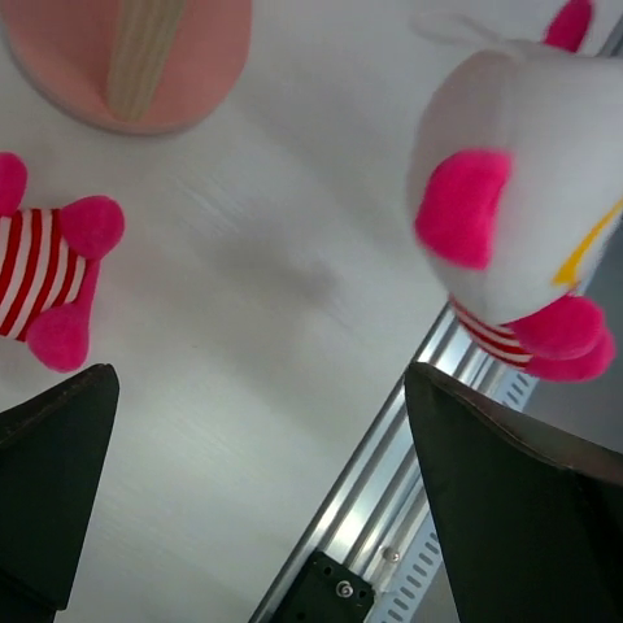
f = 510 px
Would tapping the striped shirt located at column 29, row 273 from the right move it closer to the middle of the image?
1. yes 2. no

2

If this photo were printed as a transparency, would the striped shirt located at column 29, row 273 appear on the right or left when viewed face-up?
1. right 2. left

2

